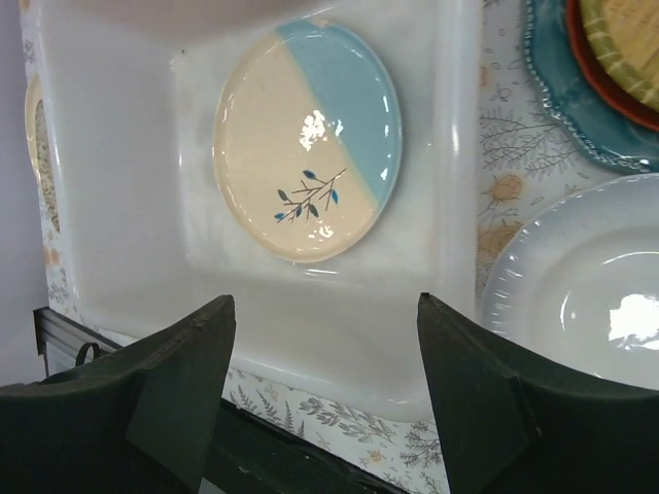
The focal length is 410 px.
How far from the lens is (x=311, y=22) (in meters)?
0.334

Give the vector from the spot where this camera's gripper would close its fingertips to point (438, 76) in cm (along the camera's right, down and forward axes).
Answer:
(4.9, -9.6, 2.8)

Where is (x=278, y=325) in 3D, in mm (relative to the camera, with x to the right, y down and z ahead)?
(-40, 58, 316)

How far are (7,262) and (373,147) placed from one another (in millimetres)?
736

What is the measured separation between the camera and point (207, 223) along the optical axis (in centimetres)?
45.9

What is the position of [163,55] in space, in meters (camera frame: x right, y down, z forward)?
(-0.175, -0.207, 0.421)

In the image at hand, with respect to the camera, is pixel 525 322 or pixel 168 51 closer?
pixel 525 322

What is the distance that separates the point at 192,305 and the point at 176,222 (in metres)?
0.118

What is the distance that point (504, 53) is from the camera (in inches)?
10.66

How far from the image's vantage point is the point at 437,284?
192mm

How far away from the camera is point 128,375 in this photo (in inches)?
2.96

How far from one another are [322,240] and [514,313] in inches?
6.55

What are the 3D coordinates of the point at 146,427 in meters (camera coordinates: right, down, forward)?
(-0.036, 0.034, 0.078)

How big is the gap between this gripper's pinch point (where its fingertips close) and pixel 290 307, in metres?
0.211

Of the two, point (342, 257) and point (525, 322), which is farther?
point (342, 257)

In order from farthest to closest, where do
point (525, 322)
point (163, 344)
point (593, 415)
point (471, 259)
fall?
point (525, 322) > point (471, 259) > point (163, 344) > point (593, 415)

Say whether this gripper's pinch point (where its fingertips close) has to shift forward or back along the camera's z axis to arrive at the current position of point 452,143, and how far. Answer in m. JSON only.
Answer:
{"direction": "forward", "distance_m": 0.025}

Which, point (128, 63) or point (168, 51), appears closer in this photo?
point (128, 63)

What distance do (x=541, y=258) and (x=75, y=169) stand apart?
0.391 meters

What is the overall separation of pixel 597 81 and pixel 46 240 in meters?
0.819

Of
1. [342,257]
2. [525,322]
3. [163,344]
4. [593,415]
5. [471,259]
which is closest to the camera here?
[593,415]

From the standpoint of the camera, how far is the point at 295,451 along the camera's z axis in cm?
44.5

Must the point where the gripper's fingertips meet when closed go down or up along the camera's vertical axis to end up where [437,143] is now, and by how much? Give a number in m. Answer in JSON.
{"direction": "up", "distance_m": 0.068}

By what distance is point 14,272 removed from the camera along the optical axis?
2.389ft

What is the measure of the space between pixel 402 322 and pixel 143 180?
297 millimetres

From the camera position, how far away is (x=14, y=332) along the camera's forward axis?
2.465 ft

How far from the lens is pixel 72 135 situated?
14.22 inches
